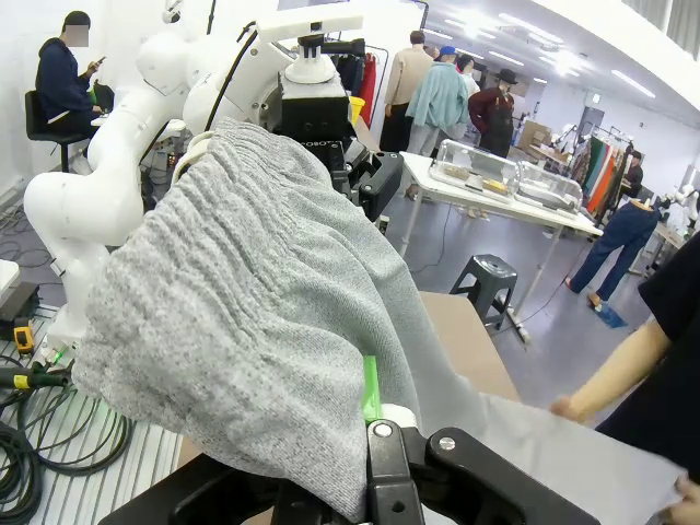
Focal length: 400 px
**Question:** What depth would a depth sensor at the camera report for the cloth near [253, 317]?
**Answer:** 0.3 feet

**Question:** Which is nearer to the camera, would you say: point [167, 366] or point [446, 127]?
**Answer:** point [167, 366]

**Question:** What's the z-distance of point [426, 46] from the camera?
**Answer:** 12.7 feet

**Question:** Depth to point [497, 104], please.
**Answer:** 10.9 feet

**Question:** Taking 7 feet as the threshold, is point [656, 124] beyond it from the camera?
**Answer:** yes

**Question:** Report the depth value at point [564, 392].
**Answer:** 6.6 feet

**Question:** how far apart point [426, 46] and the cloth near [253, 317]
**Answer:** 15.2 feet

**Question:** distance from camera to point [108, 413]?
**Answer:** 2.0 feet

